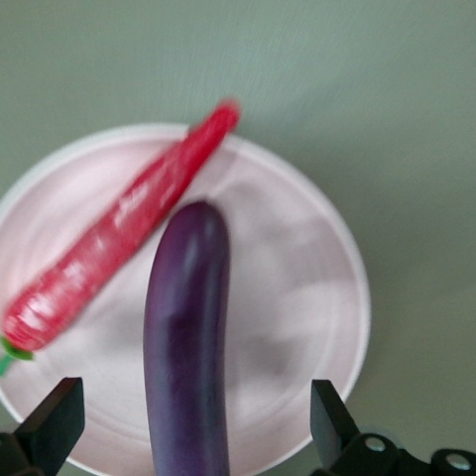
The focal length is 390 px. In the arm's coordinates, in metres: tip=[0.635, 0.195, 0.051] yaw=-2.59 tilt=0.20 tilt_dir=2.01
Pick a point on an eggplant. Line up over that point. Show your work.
Eggplant: pixel (189, 347)
Going straight down, the gripper lands at: (200, 378)
Gap right in the image ≈ -0.004 m
Gap up in the image ≈ 0.014 m
Image right, in the arm's axes = (cos(yaw), sin(yaw)) = (cos(-2.59), sin(-2.59)) = (-0.852, -0.524)
Image up, in the arm's axes = (-sin(yaw), cos(yaw)) = (0.524, -0.852)
Move = gap right * image right + gap up * image up = -0.004 * (-0.852, -0.524) + 0.014 * (0.524, -0.852) = (0.011, -0.010) m
New position = tip + move = (0.635, 0.195) + (0.011, -0.010) = (0.646, 0.185) m
Length of the move = sqrt(0.011^2 + (-0.010)^2) = 0.015 m
Lined up before the move (within 0.02 m)? 0.015 < 0.02, so yes
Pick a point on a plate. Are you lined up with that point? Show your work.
Plate: pixel (300, 258)
Going straight down, the gripper lands at: (200, 378)
Gap right in the image ≈ 0.050 m
Gap up in the image ≈ 0.042 m
Image right, in the arm's axes = (cos(yaw), sin(yaw)) = (cos(-2.59), sin(-2.59)) = (-0.852, -0.524)
Image up, in the arm's axes = (-sin(yaw), cos(yaw)) = (0.524, -0.852)
Move = gap right * image right + gap up * image up = 0.050 * (-0.852, -0.524) + 0.042 * (0.524, -0.852) = (-0.021, -0.062) m
New position = tip + move = (0.635, 0.195) + (-0.021, -0.062) = (0.614, 0.133) m
Length of the move = sqrt((-0.021)^2 + (-0.062)^2) = 0.065 m
Lined up (within 0.02 m)? 0.065 >= 0.02, so no
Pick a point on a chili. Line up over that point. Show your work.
Chili: pixel (116, 238)
Going straight down, the gripper lands at: (200, 378)
Gap right in the image ≈ -0.039 m
Gap up in the image ≈ 0.058 m
Image right, in the arm's axes = (cos(yaw), sin(yaw)) = (cos(-2.59), sin(-2.59)) = (-0.852, -0.524)
Image up, in the arm's axes = (-sin(yaw), cos(yaw)) = (0.524, -0.852)
Move = gap right * image right + gap up * image up = -0.039 * (-0.852, -0.524) + 0.058 * (0.524, -0.852) = (0.064, -0.029) m
New position = tip + move = (0.635, 0.195) + (0.064, -0.029) = (0.699, 0.166) m
Length of the move = sqrt(0.064^2 + (-0.029)^2) = 0.070 m
Lined up before the move (within 0.02 m)? 0.070 >= 0.02, so no
